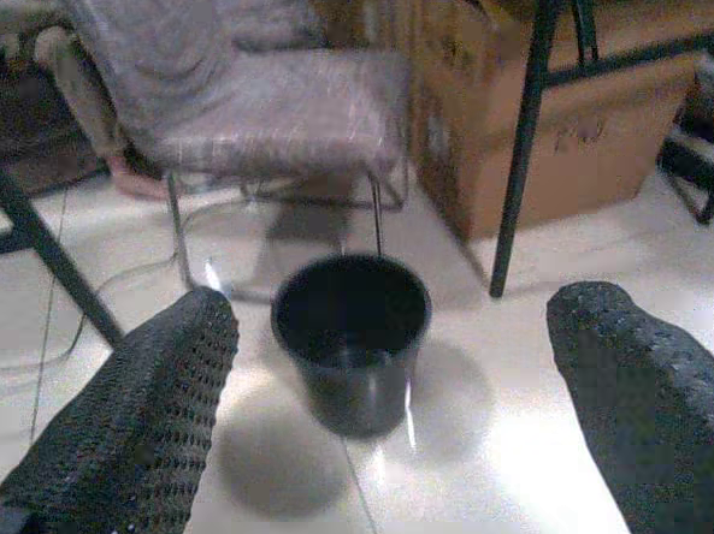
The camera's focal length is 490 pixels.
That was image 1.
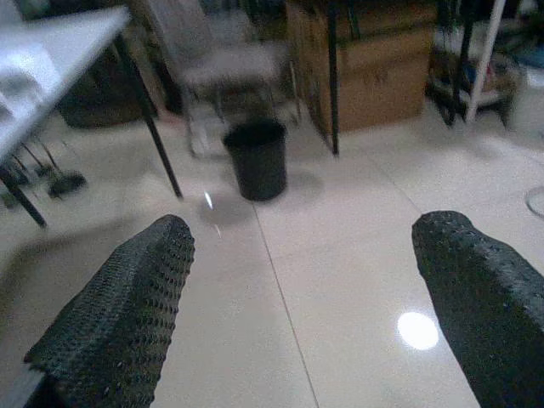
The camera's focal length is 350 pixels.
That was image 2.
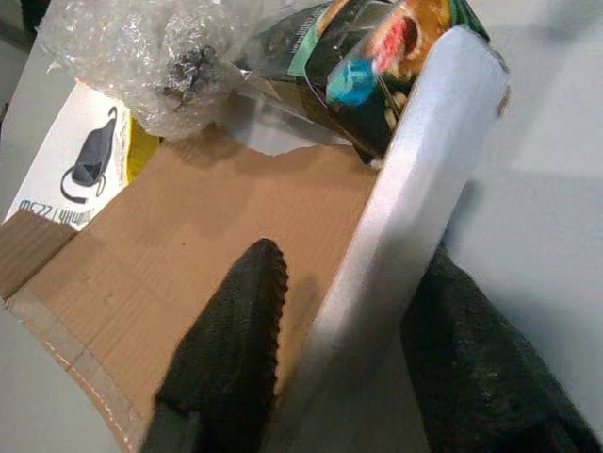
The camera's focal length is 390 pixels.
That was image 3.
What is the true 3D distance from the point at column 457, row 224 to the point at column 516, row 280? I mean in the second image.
The estimated distance from the point at column 516, row 280 to the point at column 457, row 224 is 2.5 centimeters.
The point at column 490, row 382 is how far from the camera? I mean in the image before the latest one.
The range from the camera to the point at column 490, row 382 is 6.7 centimeters.
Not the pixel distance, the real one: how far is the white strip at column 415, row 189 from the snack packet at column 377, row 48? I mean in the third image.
The vector from the white strip at column 415, row 189 to the snack packet at column 377, row 48 has a length of 4.7 centimeters.
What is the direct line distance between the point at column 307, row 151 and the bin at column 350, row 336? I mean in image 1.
Taking depth into account, the point at column 307, row 151 and the bin at column 350, row 336 are 34.8 centimeters apart.
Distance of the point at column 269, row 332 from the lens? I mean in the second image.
From where the picture was taken, the point at column 269, row 332 is about 89.7 centimeters away.
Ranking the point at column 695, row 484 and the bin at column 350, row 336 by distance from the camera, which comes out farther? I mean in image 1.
Between the point at column 695, row 484 and the bin at column 350, row 336, the one lying at greater depth is the bin at column 350, row 336.
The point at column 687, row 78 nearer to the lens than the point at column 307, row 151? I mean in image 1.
no
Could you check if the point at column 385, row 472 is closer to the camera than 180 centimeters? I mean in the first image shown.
yes
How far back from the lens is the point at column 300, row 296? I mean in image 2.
The distance from the camera to the point at column 300, row 296 is 96.0 centimeters.
